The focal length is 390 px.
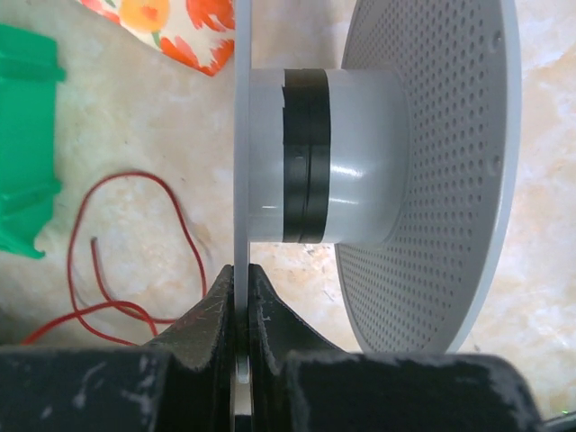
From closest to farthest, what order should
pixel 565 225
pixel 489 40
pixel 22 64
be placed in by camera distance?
pixel 489 40, pixel 22 64, pixel 565 225

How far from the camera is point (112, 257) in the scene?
32.5 centimetres

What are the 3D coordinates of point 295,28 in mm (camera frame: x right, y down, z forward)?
(5, -131, 273)

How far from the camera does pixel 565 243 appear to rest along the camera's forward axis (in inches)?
11.72

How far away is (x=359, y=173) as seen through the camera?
154 millimetres

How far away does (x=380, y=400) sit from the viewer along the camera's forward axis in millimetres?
31

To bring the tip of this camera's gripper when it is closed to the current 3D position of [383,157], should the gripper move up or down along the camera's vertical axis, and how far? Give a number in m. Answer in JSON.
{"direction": "up", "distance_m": 0.044}

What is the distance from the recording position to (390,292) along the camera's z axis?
16.3 cm

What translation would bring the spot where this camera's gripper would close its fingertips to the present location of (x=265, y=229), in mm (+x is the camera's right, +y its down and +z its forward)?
(7, -16, 14)

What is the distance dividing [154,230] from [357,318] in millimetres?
193

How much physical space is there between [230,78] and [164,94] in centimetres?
5.3

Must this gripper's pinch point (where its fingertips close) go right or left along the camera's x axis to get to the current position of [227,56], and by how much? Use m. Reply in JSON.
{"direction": "left", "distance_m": 0.022}

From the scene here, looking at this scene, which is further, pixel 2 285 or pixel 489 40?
pixel 2 285

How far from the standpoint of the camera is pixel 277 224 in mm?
161

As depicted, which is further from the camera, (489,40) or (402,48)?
(402,48)

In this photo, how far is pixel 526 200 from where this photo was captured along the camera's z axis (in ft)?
0.958

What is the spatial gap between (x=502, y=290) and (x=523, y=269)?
0.021 metres

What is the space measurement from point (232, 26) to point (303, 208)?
5.73 inches

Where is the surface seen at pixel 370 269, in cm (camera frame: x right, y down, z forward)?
(3.8, 2.5, 18.6)

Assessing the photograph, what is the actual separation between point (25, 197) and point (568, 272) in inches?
15.82

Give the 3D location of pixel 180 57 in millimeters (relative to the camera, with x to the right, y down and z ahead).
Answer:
(-67, -99, 238)

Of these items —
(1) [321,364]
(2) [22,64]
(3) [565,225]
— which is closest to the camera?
(1) [321,364]

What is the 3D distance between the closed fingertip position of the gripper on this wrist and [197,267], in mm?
186

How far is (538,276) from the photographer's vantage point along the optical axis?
305 mm

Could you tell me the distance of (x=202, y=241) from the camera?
316mm

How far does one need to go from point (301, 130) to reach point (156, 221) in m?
0.206

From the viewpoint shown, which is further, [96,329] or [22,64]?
[96,329]
